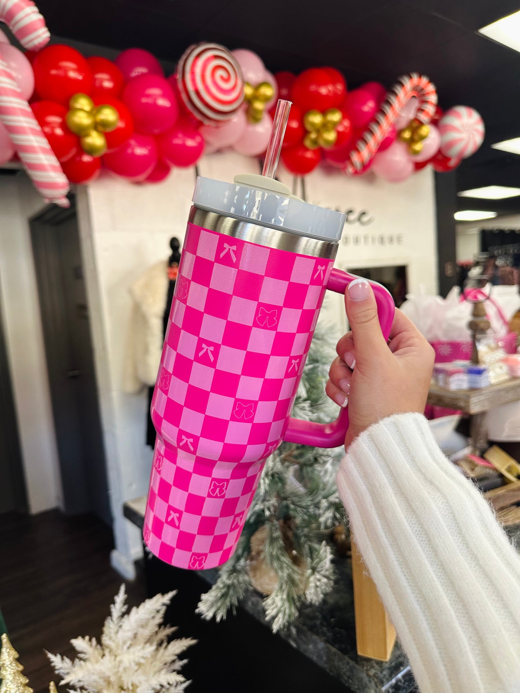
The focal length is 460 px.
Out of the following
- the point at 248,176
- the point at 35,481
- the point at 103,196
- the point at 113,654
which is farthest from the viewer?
the point at 35,481

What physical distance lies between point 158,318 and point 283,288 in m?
1.83

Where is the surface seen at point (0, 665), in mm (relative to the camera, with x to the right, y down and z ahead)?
(-236, 291, 417)

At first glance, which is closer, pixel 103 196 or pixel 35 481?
pixel 103 196

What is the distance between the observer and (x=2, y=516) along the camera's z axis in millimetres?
3066

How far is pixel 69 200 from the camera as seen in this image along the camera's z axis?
2.34 metres

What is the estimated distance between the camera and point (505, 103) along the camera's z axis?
3.45 m

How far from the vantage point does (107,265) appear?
226 centimetres

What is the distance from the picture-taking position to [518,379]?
1.16 metres

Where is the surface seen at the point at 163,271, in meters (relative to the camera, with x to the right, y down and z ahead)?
(-0.46, -0.36, 2.20)

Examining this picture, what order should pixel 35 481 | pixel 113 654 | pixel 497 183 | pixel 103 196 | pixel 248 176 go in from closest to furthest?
pixel 248 176
pixel 113 654
pixel 103 196
pixel 35 481
pixel 497 183

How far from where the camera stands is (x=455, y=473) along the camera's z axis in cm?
46

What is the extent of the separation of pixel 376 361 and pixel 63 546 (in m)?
2.82

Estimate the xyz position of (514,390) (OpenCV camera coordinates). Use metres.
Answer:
(0.61, 0.11, 1.10)

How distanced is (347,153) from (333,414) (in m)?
2.26

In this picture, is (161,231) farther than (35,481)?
No

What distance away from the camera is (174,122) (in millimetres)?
2018

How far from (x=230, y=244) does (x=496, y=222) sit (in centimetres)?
471

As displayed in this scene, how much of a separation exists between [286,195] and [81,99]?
1715 mm

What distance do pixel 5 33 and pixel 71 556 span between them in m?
2.64

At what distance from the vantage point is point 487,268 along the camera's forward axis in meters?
3.43

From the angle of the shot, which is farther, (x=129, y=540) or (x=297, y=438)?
(x=129, y=540)

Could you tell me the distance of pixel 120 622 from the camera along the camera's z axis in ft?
1.74
